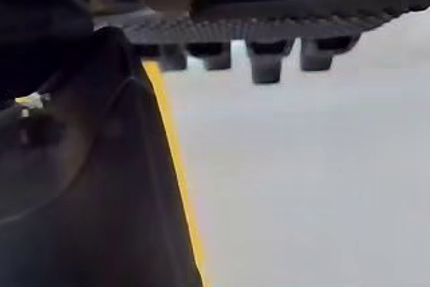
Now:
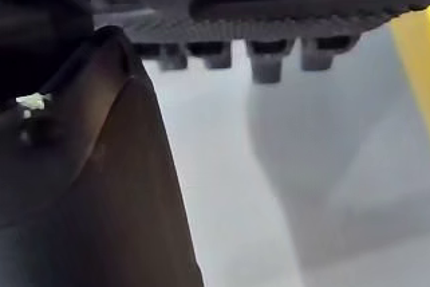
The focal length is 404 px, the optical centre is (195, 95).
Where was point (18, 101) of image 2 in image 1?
on the gripper
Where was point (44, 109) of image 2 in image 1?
on the gripper
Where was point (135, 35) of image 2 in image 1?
on the gripper
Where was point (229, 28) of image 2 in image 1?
on the gripper
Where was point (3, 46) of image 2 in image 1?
on the gripper
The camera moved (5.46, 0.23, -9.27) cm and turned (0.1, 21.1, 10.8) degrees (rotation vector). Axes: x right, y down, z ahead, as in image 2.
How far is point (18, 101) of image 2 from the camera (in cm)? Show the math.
Same point in image 1: it moves with the camera, so can't triangulate
Estimated depth ≈ 5.9 cm
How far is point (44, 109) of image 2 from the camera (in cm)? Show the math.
Same point in image 1: it moves with the camera, so can't triangulate
Estimated depth ≈ 5.8 cm
